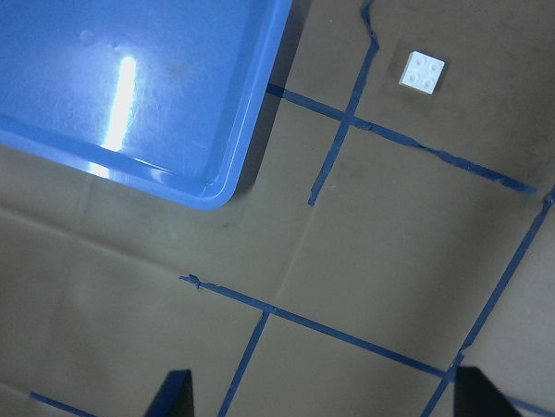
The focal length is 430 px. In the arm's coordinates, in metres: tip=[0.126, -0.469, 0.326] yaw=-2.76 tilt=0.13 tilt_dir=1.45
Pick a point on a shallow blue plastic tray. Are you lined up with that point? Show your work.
Shallow blue plastic tray: at (136, 93)
Where the gripper would land: (319, 212)
Offset right in the image ≈ -0.197 m
Offset up in the image ≈ 0.132 m
Image right, in the arm's axes = (cos(yaw), sin(yaw)) = (cos(-2.76), sin(-2.76)) = (-0.928, -0.372)
Image up, in the arm's axes = (-sin(yaw), cos(yaw)) = (0.372, -0.928)
Move = offset right * image right + offset up * image up = -0.197 * (-0.928, -0.372) + 0.132 * (0.372, -0.928) = (0.232, -0.049) m
Target = tip + move = (0.126, -0.469) + (0.232, -0.049) = (0.358, -0.518) m
Distance to move = sqrt(0.232^2 + (-0.049)^2) = 0.237 m
Lined up (within 0.02 m)? 0.237 >= 0.02, so no
